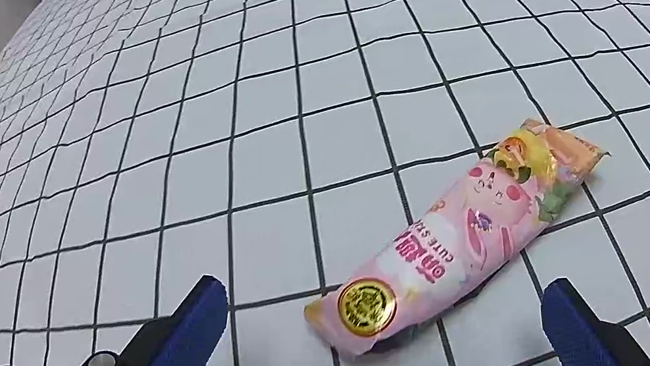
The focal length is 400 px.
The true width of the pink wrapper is 3.3 cm.
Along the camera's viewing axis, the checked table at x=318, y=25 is 25.7 cm out.
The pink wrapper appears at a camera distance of 13.2 cm.
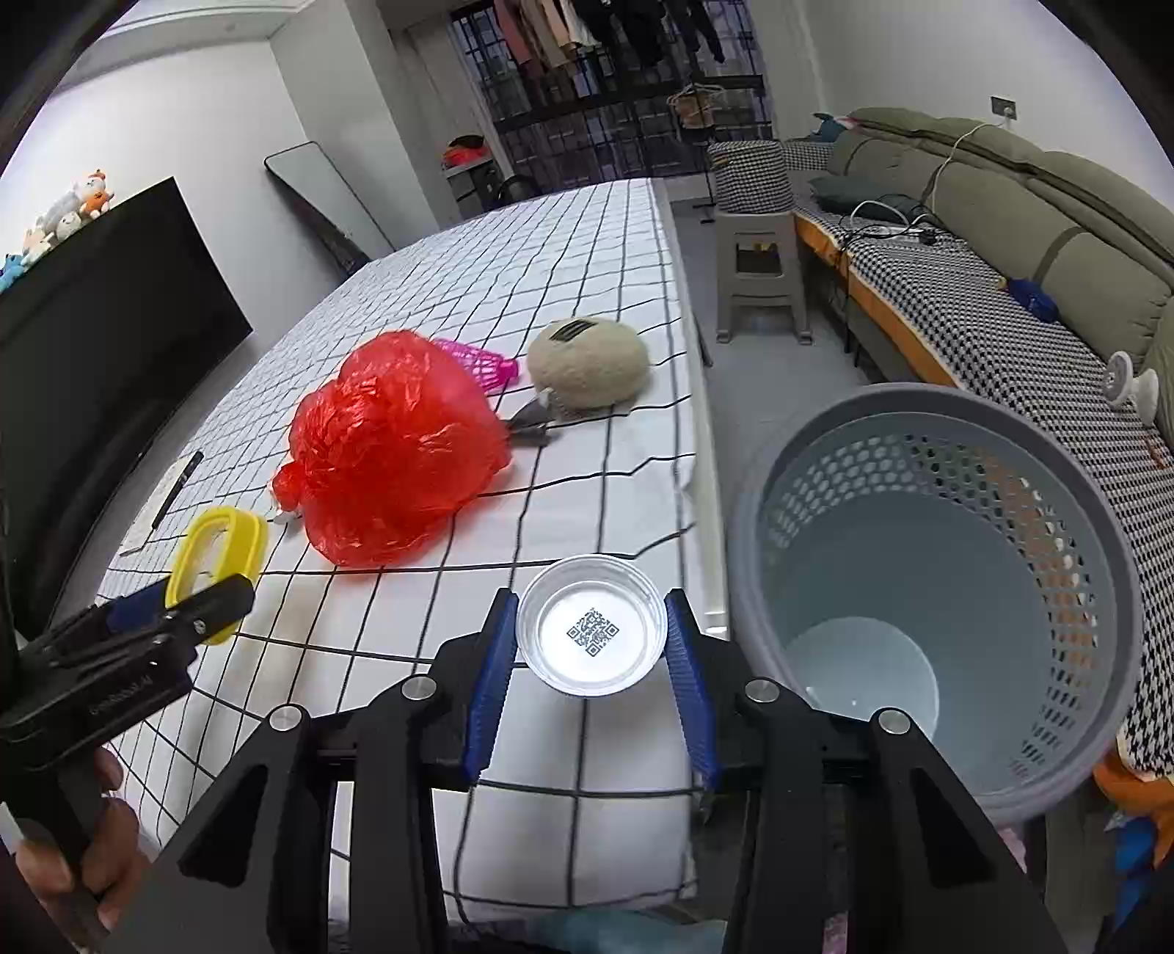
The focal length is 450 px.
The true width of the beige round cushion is 6.8 cm.
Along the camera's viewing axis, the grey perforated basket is 28.7 cm out.
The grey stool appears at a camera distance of 144.5 cm.
